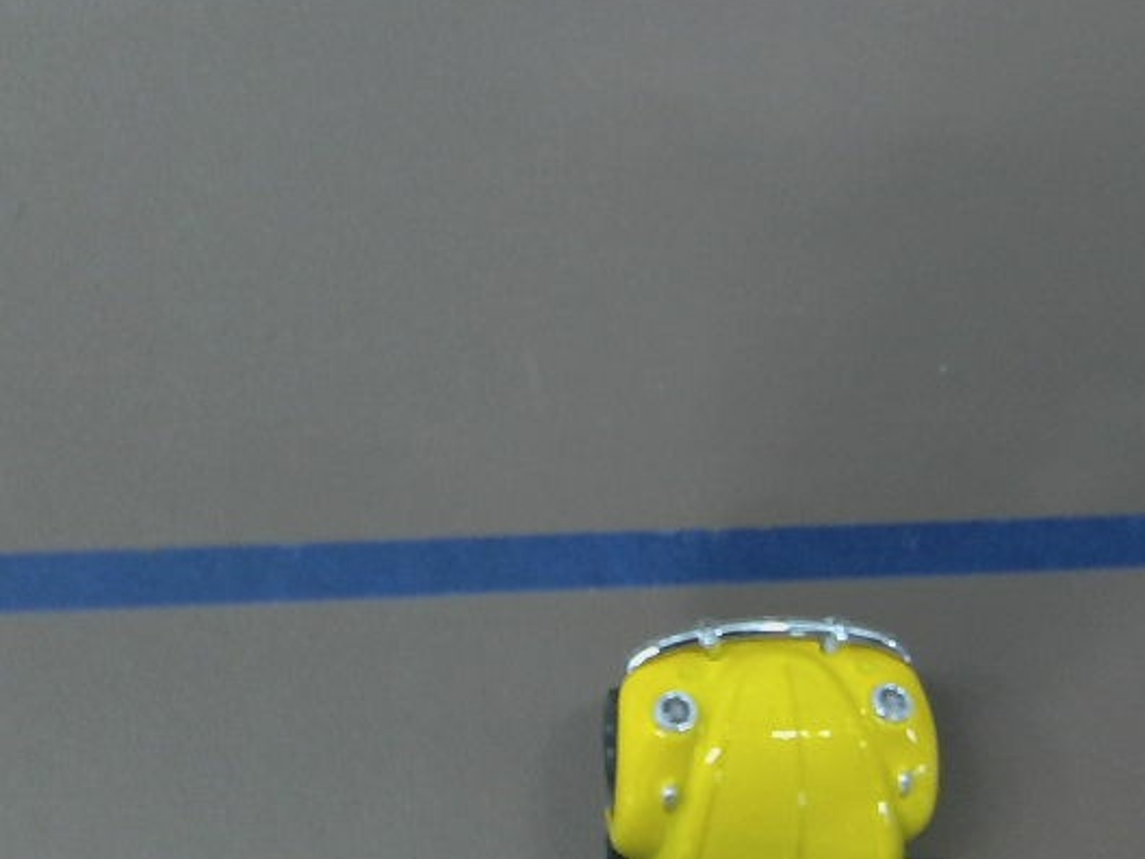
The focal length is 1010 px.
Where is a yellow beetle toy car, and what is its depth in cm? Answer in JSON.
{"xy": [773, 751], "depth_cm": 13.6}
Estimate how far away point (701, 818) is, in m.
0.13
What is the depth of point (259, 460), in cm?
17.5
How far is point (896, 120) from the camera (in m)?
0.19
